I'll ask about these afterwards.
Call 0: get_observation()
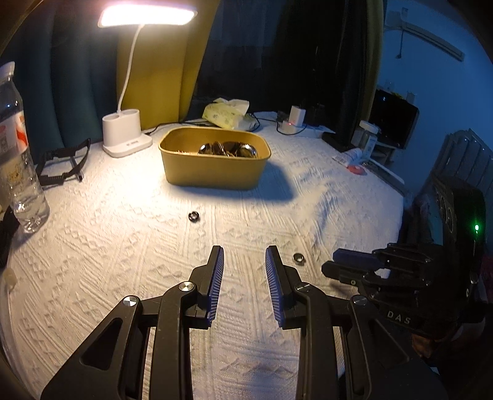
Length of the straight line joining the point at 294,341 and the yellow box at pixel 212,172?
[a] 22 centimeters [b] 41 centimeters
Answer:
a
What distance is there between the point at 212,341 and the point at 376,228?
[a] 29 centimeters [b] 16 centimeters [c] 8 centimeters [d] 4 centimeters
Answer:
a
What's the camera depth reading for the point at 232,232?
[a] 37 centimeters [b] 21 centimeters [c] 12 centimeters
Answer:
b
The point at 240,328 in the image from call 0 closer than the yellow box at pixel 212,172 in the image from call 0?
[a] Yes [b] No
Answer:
a
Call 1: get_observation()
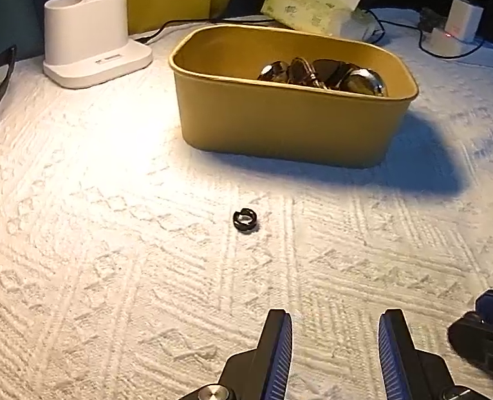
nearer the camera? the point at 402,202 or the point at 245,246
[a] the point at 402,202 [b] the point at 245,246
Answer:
b
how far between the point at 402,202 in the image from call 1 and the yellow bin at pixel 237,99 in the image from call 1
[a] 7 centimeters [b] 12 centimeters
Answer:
b
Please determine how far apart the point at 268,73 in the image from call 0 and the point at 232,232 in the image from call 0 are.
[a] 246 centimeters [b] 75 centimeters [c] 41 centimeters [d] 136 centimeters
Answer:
b
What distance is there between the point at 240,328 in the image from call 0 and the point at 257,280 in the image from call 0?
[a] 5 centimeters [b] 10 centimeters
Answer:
a
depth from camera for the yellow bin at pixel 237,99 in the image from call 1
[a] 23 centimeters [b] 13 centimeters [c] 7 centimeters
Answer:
a
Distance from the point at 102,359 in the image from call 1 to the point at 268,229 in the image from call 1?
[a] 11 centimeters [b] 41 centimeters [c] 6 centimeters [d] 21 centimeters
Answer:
a
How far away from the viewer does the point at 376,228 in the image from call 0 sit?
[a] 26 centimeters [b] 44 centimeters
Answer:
a
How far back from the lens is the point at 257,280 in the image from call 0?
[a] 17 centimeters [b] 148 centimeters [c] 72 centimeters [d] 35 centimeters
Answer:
a
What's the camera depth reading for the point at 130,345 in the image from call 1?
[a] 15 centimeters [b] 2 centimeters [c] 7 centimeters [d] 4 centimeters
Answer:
a
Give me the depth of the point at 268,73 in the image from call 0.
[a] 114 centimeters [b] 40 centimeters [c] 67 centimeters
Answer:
c
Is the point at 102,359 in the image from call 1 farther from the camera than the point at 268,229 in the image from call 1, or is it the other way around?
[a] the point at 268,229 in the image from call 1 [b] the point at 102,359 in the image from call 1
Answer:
a
